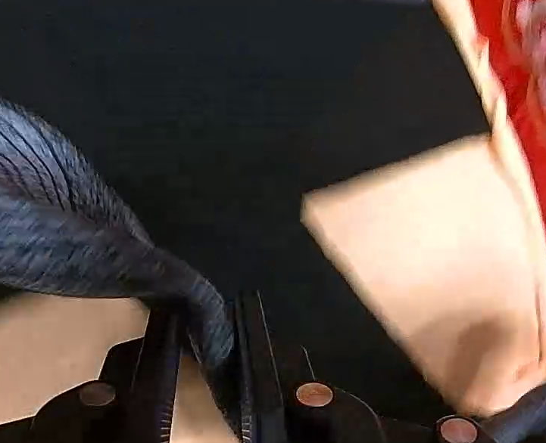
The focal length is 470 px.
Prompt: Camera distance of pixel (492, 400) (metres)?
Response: Pixel (492, 400) sits about 0.320 m away.

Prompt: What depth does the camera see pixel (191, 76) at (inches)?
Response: 8.4 in.

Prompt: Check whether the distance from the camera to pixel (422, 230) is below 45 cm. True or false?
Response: True

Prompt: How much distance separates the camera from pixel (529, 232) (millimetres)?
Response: Around 363 mm.

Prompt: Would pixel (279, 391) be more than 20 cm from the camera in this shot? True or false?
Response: False

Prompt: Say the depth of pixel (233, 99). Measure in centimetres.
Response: That's 22.7 cm.

